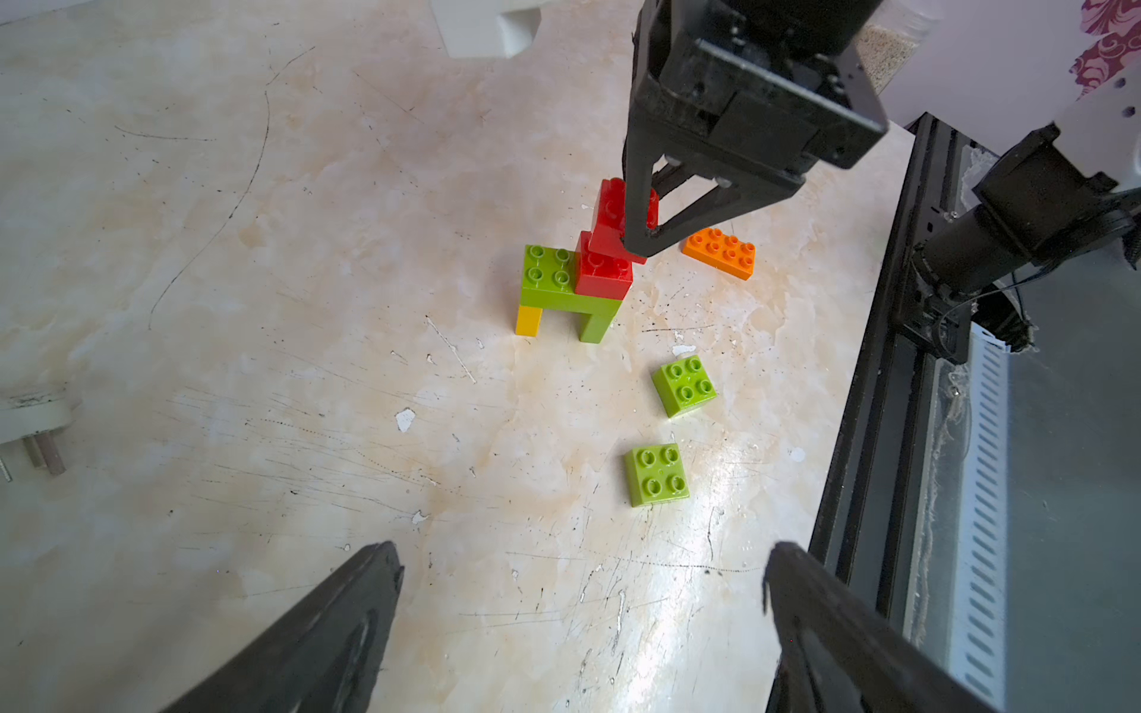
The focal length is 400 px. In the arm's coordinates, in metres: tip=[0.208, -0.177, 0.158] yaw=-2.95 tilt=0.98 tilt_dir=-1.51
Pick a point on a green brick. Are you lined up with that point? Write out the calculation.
Green brick: at (655, 471)
Spot straight below the gripper: (527, 571)
Gap right in the image ≈ 0.076 m
Gap up in the image ≈ 0.050 m
Image right, in the arm's axes = (cos(yaw), sin(yaw)) = (cos(-2.95), sin(-2.95)) = (-0.982, -0.190)
Image up, in the arm's axes = (-sin(yaw), cos(yaw)) = (0.190, -0.982)
Move = gap right × image right + gap up × image up = 0.076 × (-0.982, -0.190) + 0.050 × (0.190, -0.982) = (-0.065, -0.064) m
New position = tip + move = (0.208, -0.177) + (-0.065, -0.064) = (0.143, -0.241) m
Length of the move = √((-0.065)² + (-0.064)²) = 0.091 m
Lined up (within 0.02 m)? 0.091 ≥ 0.02, so no
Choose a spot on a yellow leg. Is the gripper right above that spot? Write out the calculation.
Yellow leg: at (529, 313)
Spot straight below the gripper: (527, 571)
Gap right in the image ≈ -0.008 m
Gap up in the image ≈ 0.143 m
Image right, in the arm's axes = (cos(yaw), sin(yaw)) = (cos(-2.95), sin(-2.95)) = (-0.982, -0.190)
Image up, in the arm's axes = (-sin(yaw), cos(yaw)) = (0.190, -0.982)
Move = gap right × image right + gap up × image up = -0.008 × (-0.982, -0.190) + 0.143 × (0.190, -0.982) = (0.035, -0.139) m
New position = tip + move = (0.208, -0.177) + (0.035, -0.139) = (0.243, -0.316) m
Length of the move = √(0.035² + (-0.139)²) = 0.143 m
Lined up (within 0.02 m)? 0.143 ≥ 0.02, so no
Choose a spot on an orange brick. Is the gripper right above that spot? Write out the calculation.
Orange brick: at (711, 246)
Spot straight below the gripper: (527, 571)
Gap right in the image ≈ 0.148 m
Gap up in the image ≈ 0.233 m
Image right, in the arm's axes = (cos(yaw), sin(yaw)) = (cos(-2.95), sin(-2.95)) = (-0.982, -0.190)
Image up, in the arm's axes = (-sin(yaw), cos(yaw)) = (0.190, -0.982)
Move = gap right × image right + gap up × image up = 0.148 × (-0.982, -0.190) + 0.233 × (0.190, -0.982) = (-0.101, -0.257) m
New position = tip + move = (0.208, -0.177) + (-0.101, -0.257) = (0.107, -0.434) m
Length of the move = √((-0.101)² + (-0.257)²) = 0.276 m
Lined up (within 0.02 m)? 0.276 ≥ 0.02, so no
